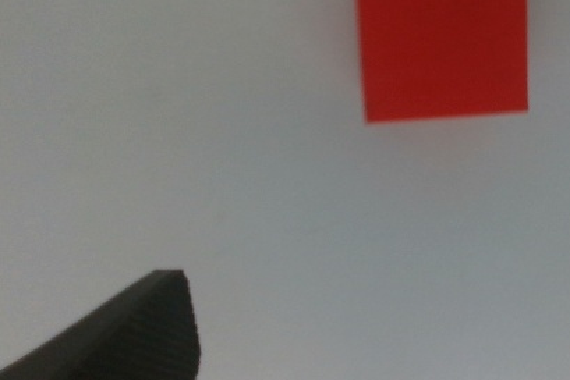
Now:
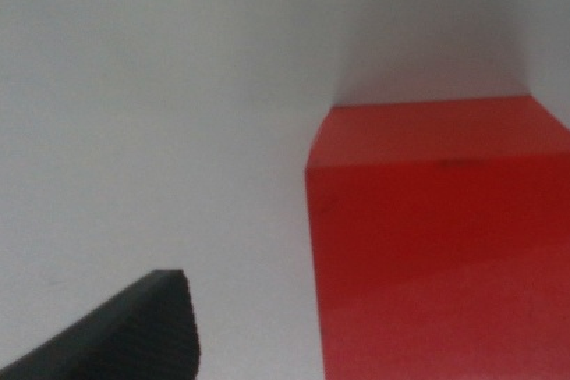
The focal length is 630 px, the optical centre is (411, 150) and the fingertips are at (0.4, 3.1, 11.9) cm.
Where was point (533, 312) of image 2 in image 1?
[492, 55]
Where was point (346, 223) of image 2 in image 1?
out of view
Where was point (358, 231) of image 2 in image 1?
out of view
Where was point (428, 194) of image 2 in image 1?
out of view
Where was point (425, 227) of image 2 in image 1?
out of view
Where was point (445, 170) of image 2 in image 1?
out of view
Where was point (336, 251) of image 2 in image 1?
[372, 4]
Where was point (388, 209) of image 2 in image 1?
out of view
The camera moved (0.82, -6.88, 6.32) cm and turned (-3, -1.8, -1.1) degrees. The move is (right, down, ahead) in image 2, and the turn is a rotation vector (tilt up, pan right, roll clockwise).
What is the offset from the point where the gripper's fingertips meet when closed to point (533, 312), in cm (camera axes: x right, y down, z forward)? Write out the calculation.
Same point in image 1: (492, 55)
Lens distortion: small
Without the rotation = (492, 55) rotated by (3, 1.8, 1.1) degrees = (515, 22)
Parallax in y = 22 - 312 = -290 px
Pixels from centre = 22 - 150 = -128 px
Depth = (focal length · move down - pixels from centre · move ahead) / parallax = (630 · (-6.88) - (-128) · 6.32) / (-290) = (-4334.4 - (-808.96)) / (-290) = -3525.44 / (-290) = 12.2 cm
Right of the camera = (x - centre x) · depth / focal length = (533 - 411) · 12.2 / 630 = 2.4 cm
Down from the camera = (y - centre y) · depth / focal length = (312 - 150) · 12.2 / 630 = 3.1 cm
Offset = (right, down, depth) - fingertips = (2.4, 3.1, 12.2) - (0.4, 3.1, 11.9) = (2.0, 0.0, 0.3) cm
Between the fingers? yes
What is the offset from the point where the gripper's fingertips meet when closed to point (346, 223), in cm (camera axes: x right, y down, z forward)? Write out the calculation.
Same point in image 1: out of view, so can't triangulate
Depth by eye ≈ 10.7 cm
Right of the camera = (x - centre x) · depth / focal length = (346 - 411) · 10.7 / 630 = -1.1 cm
Down from the camera = (y - centre y) · depth / focal length = (223 - 150) · 10.7 / 630 = 1.2 cm
Offset = (right, down, depth) - fingertips = (-1.1, 1.2, 10.7) - (0.4, 3.1, 11.9) = (-1.5, -1.9, -1.2) cm
Between the fingers? no
